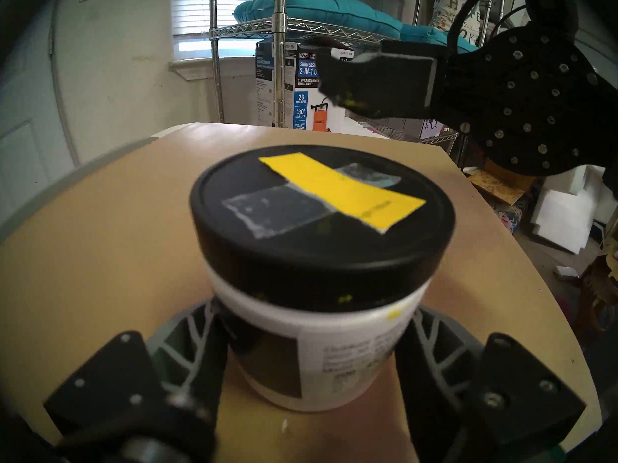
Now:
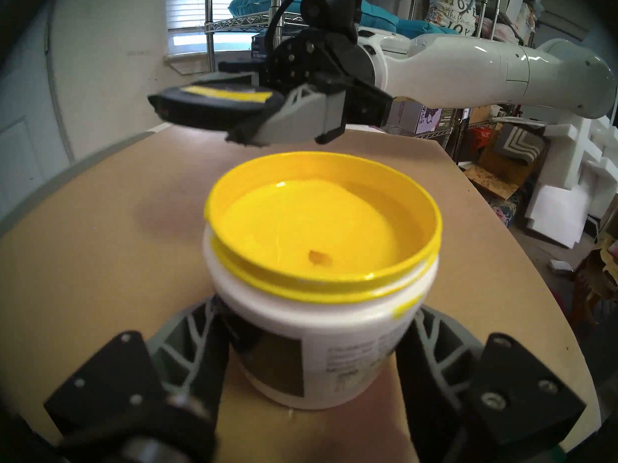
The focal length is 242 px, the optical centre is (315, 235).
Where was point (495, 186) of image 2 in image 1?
[501, 192]
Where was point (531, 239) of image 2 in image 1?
[536, 245]
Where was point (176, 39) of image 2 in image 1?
[181, 45]
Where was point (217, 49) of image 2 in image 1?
[222, 55]
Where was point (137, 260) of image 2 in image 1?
[135, 267]
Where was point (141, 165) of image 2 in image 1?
[143, 171]
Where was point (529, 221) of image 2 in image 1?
[535, 227]
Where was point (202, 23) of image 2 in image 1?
[207, 29]
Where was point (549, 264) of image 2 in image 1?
[555, 270]
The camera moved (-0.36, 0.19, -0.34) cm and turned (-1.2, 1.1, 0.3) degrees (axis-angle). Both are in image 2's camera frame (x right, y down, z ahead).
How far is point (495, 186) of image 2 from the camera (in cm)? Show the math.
Match in image 1: (501, 192)
Lens distortion: too large to triangulate
Depth ≈ 160.5 cm
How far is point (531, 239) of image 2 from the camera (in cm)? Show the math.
Match in image 1: (536, 245)
Lens distortion: too large to triangulate
Depth ≈ 160.9 cm
